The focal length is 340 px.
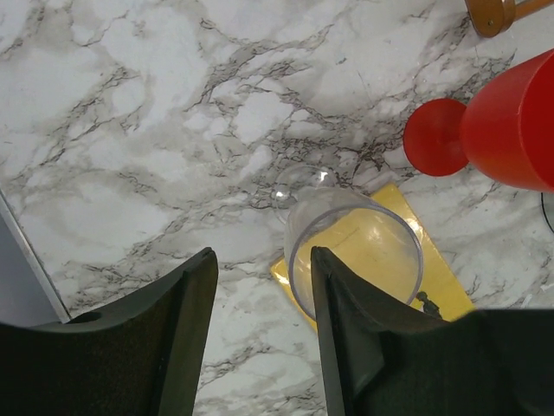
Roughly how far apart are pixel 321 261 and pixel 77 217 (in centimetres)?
30.6

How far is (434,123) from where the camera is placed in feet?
1.069

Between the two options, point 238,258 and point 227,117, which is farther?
point 238,258

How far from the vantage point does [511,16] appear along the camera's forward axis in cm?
27.9

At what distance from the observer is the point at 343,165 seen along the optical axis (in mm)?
334

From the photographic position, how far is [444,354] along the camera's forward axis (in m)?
0.039

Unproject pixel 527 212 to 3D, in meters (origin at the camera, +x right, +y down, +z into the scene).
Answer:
(0.256, 0.000, 0.347)

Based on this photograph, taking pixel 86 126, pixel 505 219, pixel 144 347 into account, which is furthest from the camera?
pixel 505 219

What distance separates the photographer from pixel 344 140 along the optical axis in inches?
13.00

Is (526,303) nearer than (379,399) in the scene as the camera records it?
No

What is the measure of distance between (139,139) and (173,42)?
0.096m

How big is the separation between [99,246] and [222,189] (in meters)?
0.140

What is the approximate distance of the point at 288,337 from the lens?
1.200 ft

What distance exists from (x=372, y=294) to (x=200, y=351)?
6.4cm

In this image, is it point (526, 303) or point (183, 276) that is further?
point (526, 303)

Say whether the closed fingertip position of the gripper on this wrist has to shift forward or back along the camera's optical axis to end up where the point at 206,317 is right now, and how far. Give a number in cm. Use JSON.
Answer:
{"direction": "back", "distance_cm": 2.4}

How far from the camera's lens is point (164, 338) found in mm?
80

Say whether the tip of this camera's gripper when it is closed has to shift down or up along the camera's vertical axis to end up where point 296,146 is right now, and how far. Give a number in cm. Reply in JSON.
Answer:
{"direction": "up", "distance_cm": 8.3}

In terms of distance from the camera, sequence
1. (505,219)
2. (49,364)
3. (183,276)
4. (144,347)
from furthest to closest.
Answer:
(505,219)
(183,276)
(144,347)
(49,364)

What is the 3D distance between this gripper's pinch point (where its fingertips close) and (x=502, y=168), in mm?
150

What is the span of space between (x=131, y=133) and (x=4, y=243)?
182mm

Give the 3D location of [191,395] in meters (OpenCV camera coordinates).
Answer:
(-0.028, 0.057, 0.106)

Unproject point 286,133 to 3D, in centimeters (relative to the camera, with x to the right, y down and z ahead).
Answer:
(0.7, -7.6, 32.8)

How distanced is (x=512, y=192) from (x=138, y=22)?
400 millimetres

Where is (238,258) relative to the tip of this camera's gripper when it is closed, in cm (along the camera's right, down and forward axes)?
(-3.6, 2.9, 20.0)

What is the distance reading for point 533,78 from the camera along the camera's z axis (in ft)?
0.539

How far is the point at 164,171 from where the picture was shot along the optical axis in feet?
1.088
